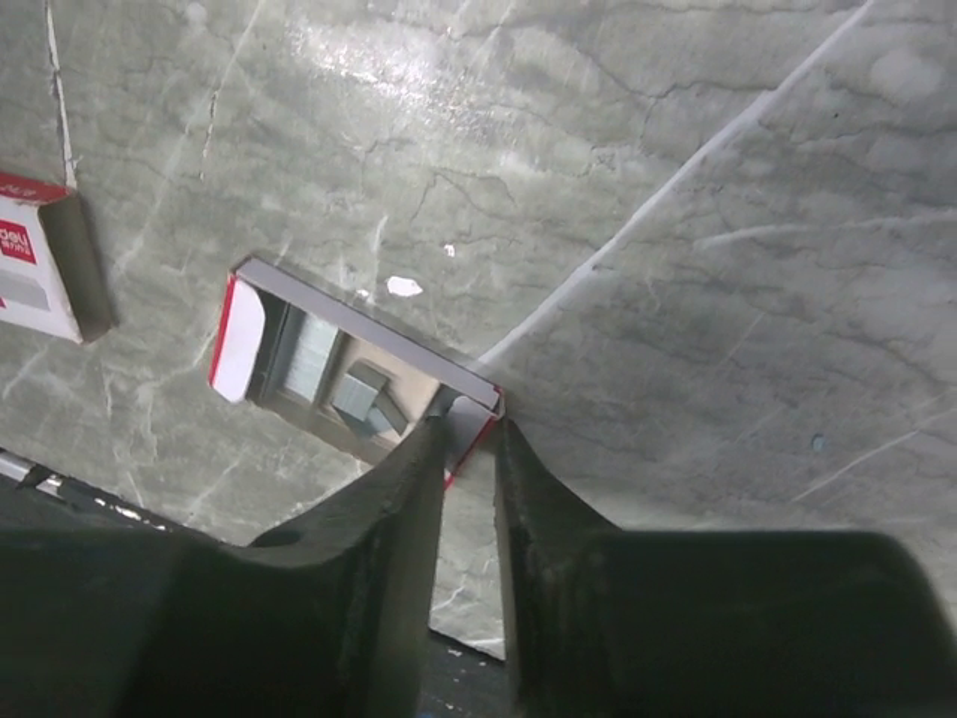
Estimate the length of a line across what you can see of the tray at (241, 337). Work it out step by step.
Physical size ≈ 7.0 cm
Opposite edges: (219, 317), (478, 438)
Size in the image = √((478 - 219)² + (438 - 317)²) = 286 px
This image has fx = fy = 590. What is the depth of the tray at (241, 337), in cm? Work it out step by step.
Distance from the camera = focal length × physical size / size in the image = 590 × 7.0 / 286 = 14.4 cm
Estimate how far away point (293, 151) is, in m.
0.12
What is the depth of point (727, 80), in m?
0.10
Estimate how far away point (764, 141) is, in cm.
10.0
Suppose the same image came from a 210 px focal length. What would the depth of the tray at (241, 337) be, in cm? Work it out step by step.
Distance from the camera = focal length × physical size / size in the image = 210 × 7.0 / 286 = 5.1 cm
